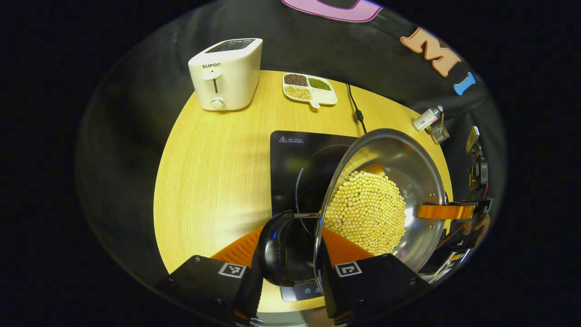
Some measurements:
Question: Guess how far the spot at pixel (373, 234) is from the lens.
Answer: 6.8 inches

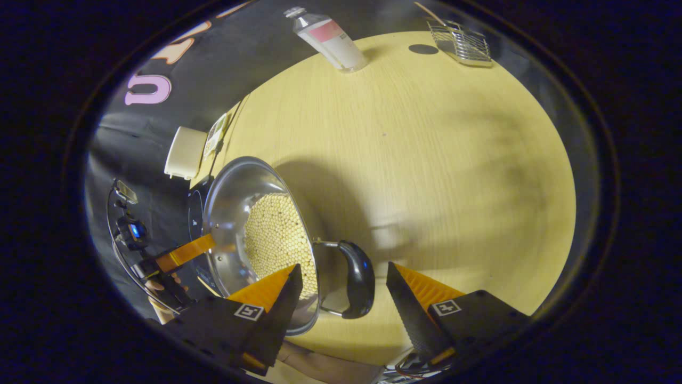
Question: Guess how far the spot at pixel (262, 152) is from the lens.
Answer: 11.8 inches

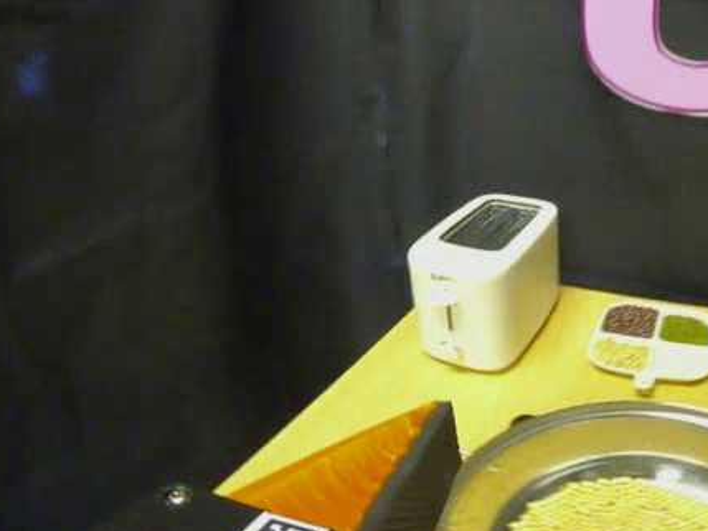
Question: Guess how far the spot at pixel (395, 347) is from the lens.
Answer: 27.4 inches

